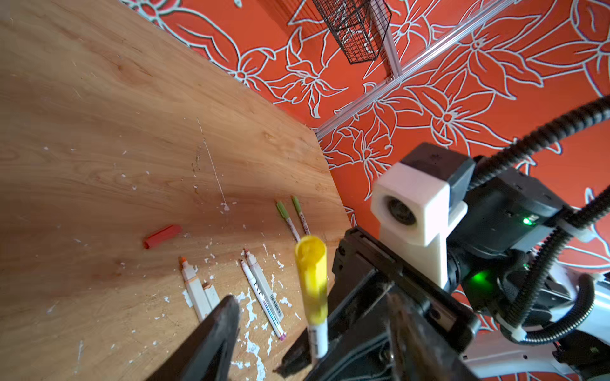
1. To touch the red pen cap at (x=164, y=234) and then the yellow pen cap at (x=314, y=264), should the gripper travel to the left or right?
right
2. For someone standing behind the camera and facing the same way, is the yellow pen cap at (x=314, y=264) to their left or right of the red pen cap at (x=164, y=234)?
right
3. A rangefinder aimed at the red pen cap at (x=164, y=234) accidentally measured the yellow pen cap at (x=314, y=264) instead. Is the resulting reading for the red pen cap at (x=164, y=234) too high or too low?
too low
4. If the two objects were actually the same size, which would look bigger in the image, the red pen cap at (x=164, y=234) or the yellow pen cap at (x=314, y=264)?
the yellow pen cap
